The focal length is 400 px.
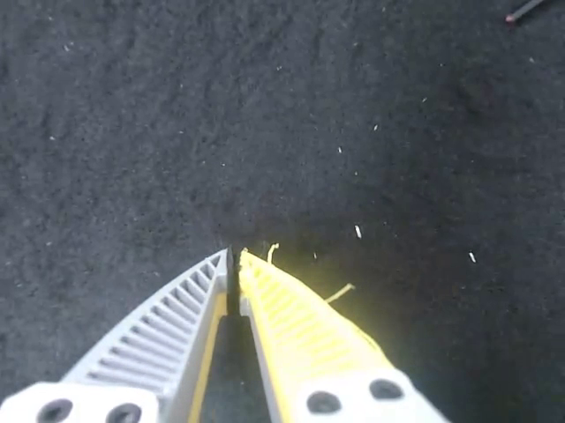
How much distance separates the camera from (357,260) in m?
0.137

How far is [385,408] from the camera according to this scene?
7.0 cm

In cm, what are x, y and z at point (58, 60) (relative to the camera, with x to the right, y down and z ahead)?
(-7.5, -5.1, 14.3)

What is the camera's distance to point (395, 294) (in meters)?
0.136

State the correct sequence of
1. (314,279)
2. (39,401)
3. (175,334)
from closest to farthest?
(39,401)
(175,334)
(314,279)

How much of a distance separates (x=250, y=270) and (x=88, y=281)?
0.060 meters

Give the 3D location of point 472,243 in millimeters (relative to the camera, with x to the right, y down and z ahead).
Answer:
(69, 13, 138)

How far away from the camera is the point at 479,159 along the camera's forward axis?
0.141 m

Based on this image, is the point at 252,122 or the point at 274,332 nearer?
the point at 274,332

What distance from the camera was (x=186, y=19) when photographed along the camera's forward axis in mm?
144

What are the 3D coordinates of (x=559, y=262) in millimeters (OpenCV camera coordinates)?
(99, 20, 138)

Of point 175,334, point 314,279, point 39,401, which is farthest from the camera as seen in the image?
point 314,279

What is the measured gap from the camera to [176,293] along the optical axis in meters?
0.109

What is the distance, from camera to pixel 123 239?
138 millimetres

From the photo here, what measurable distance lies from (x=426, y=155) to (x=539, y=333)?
7.1 centimetres

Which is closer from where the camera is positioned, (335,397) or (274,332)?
(335,397)

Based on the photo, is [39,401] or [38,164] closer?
[39,401]

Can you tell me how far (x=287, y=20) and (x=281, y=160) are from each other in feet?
0.167

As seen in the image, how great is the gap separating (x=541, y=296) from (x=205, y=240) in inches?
4.58

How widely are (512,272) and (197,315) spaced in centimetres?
10.8

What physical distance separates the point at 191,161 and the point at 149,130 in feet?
0.059

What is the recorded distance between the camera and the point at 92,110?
14.1cm

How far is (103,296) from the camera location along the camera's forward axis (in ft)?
0.448
